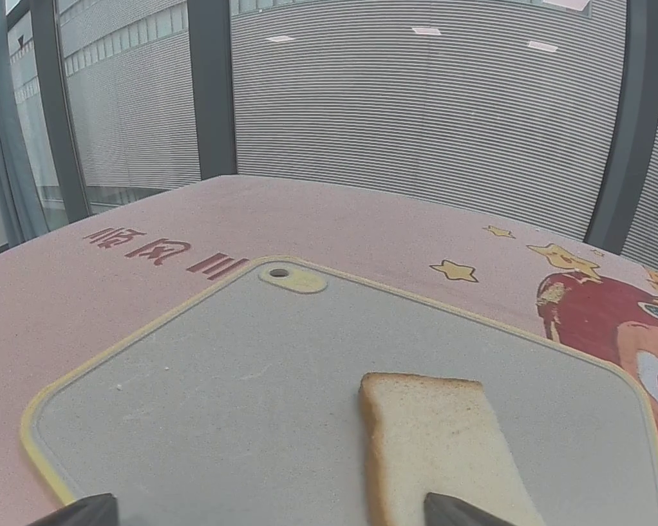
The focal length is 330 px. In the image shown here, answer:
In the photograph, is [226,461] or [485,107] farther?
[485,107]

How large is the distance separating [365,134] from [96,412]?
50.04 inches

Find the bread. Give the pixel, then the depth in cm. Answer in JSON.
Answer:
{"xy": [439, 455], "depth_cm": 9.8}

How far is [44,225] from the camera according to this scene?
224.1 centimetres

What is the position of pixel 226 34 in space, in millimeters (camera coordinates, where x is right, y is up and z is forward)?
(-376, 966, 1257)

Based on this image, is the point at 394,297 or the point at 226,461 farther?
the point at 394,297

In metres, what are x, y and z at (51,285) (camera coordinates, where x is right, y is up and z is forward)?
(-0.215, -0.008, 0.210)

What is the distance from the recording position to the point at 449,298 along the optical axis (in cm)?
22.4

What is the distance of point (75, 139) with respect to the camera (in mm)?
1905

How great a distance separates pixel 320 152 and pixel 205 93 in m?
0.529

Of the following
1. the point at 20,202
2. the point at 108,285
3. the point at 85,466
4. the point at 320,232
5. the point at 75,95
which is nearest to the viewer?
the point at 85,466

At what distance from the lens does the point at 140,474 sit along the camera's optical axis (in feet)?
0.281

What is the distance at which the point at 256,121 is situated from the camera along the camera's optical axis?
1.396 metres

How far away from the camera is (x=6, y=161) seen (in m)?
1.926

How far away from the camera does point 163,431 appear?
0.104 m

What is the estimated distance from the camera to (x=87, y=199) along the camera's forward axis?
6.771 feet

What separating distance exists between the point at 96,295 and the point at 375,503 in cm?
21.5

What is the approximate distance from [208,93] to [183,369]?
143.4 cm

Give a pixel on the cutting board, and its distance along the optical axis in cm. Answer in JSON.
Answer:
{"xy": [208, 422], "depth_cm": 11.1}
